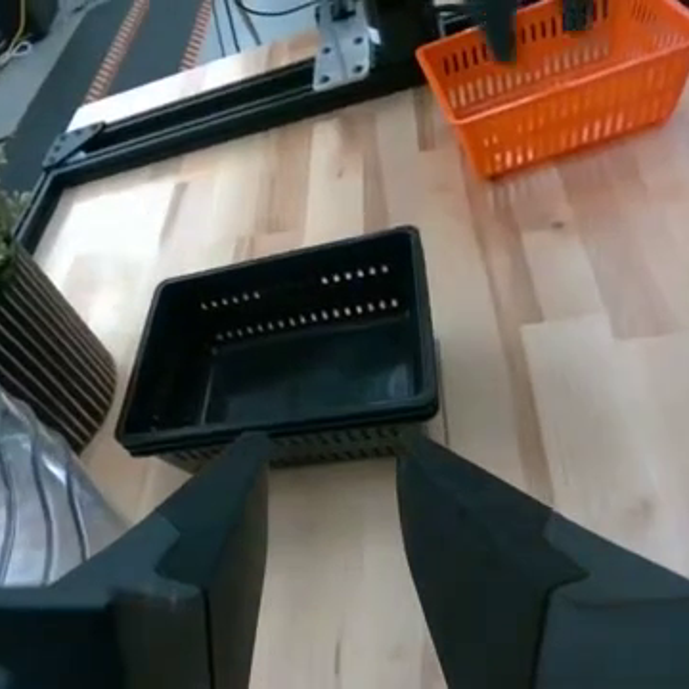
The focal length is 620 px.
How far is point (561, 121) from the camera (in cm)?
39.1
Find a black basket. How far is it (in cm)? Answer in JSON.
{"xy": [286, 343], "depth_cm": 39.4}
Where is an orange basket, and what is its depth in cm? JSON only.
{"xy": [588, 87], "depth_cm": 37.2}
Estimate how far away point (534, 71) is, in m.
0.465
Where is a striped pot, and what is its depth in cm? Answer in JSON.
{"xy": [27, 341], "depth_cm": 34.8}
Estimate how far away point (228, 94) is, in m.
0.611
